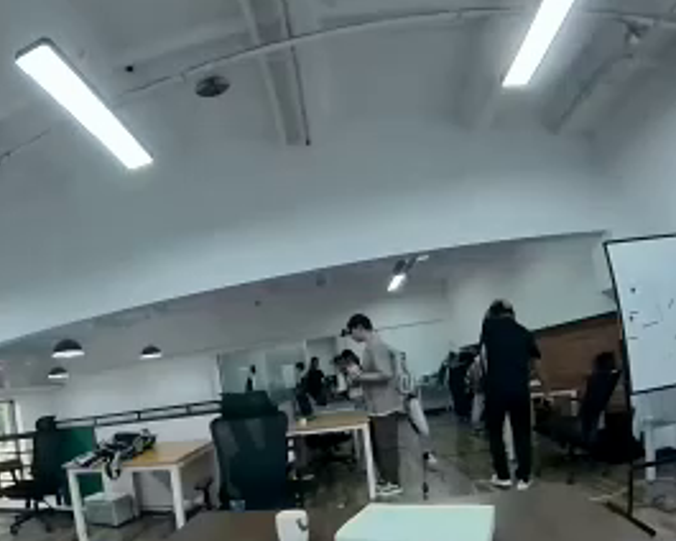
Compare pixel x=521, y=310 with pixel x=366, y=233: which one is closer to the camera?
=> Pixel x=366, y=233.
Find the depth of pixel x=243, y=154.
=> 393 cm.
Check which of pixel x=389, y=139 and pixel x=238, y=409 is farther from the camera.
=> Pixel x=389, y=139.
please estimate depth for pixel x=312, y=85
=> 325 cm.
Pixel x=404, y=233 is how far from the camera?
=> 372 cm.
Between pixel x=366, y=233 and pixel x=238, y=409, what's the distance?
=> 206 cm.
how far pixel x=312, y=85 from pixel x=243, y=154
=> 106 cm.
